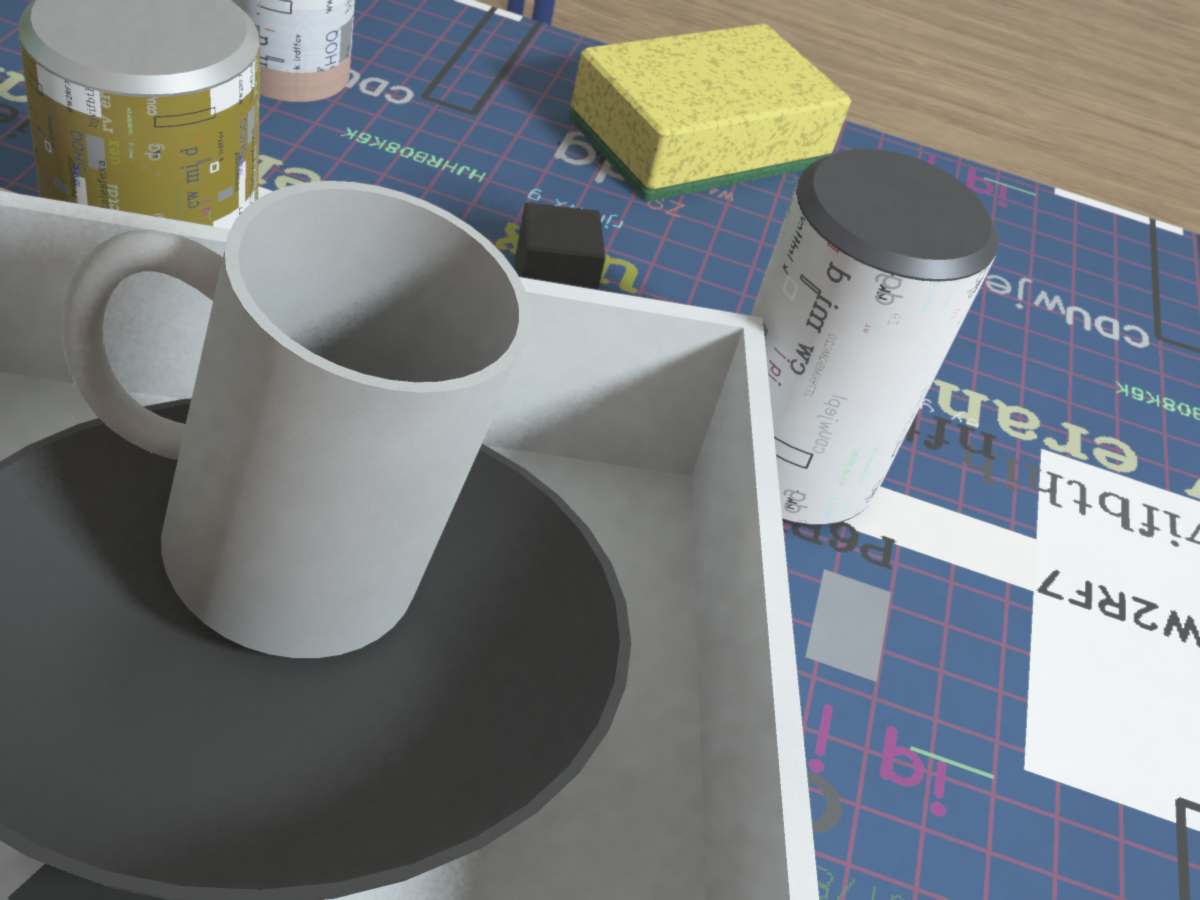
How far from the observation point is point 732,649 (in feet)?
1.255

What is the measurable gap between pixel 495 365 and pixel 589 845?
15.1 centimetres

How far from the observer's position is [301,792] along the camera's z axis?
32.4 cm

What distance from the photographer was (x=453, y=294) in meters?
0.344

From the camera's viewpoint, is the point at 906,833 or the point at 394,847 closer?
the point at 394,847

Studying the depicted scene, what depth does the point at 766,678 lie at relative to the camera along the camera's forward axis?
0.342 meters

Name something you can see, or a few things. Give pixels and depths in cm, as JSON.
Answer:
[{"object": "sponge", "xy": [705, 109], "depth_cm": 59.8}, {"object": "block", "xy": [561, 245], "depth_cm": 51.9}]

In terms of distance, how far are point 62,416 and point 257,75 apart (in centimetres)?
13.2

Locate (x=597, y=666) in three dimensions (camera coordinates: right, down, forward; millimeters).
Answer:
(-1, 56, 342)

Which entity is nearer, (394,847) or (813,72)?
(394,847)

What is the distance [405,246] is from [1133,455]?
0.342 metres

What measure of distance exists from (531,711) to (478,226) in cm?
28.0

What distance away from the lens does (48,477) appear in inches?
14.38

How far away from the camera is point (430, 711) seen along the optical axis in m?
0.352

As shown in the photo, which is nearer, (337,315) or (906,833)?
(337,315)

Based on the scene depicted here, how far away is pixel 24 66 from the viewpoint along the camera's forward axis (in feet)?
1.377

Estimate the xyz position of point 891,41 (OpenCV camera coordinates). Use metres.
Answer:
(0.521, -0.731, 2.372)

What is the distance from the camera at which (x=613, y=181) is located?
612mm
